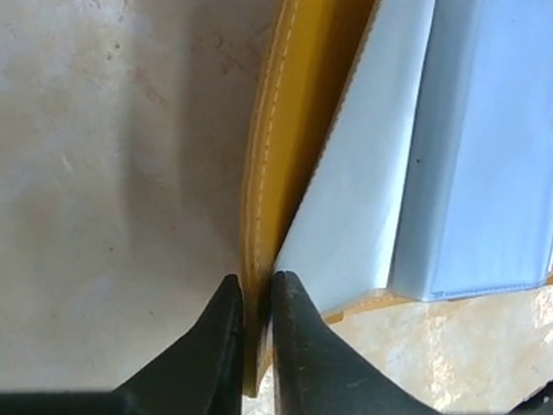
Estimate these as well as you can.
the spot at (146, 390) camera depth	3.3 in
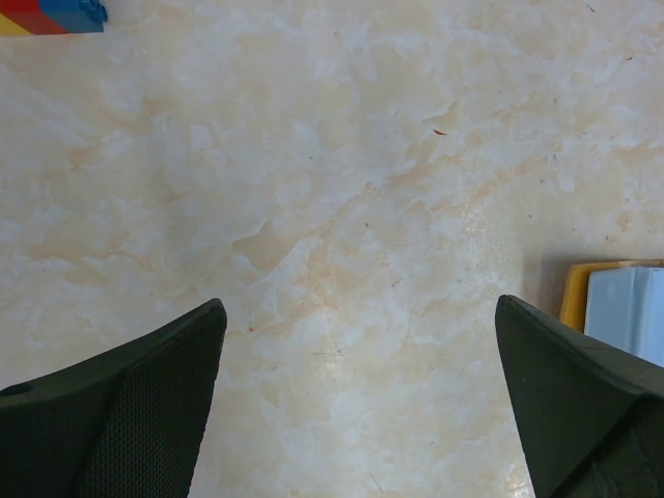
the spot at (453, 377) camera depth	12.5 in
